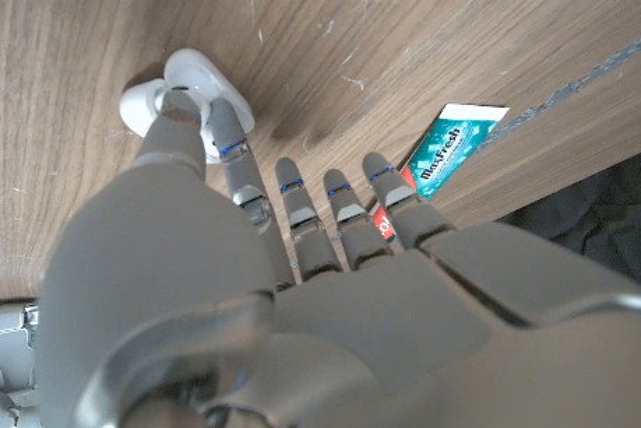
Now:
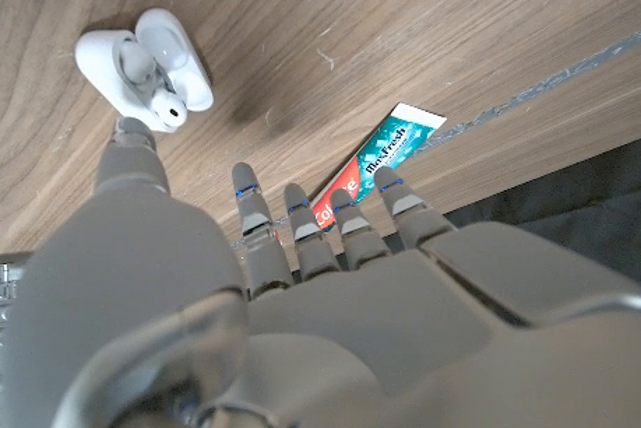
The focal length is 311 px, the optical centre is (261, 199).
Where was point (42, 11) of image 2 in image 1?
[95, 105]
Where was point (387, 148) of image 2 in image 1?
[442, 152]
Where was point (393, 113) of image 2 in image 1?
[441, 116]
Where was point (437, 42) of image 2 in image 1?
[478, 37]
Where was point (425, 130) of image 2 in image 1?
[484, 125]
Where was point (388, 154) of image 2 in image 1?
[444, 157]
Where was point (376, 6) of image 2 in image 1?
[397, 22]
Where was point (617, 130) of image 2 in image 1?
out of view
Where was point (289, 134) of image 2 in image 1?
[330, 157]
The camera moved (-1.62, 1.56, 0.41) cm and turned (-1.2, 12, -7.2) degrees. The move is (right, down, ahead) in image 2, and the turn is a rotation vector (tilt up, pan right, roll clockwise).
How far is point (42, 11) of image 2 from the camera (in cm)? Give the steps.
Same point in image 1: (95, 105)
Lens distortion: small, but non-square pixels can throw off triangulation
Depth ≈ 14.0 cm
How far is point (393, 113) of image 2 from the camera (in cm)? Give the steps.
Same point in image 1: (441, 116)
Lens distortion: small, but non-square pixels can throw off triangulation
Depth ≈ 24.9 cm
